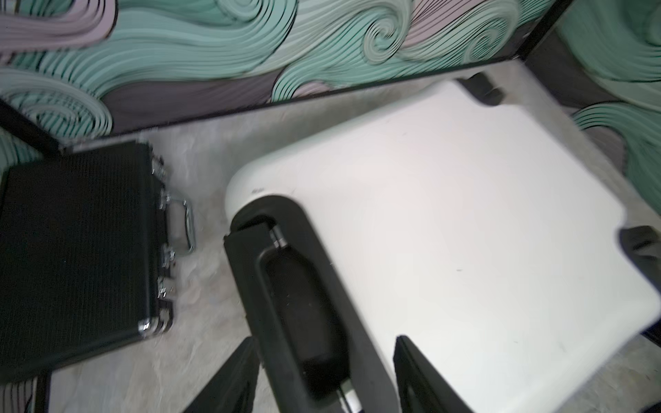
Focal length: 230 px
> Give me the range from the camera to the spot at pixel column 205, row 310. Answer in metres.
0.347 m
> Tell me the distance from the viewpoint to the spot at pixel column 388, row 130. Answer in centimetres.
22.4 cm
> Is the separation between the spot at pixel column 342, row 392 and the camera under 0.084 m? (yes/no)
no
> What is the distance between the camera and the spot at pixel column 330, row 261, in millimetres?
173 mm
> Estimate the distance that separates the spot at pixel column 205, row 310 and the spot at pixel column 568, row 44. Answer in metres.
1.023 m
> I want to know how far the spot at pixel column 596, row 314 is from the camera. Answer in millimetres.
176 mm
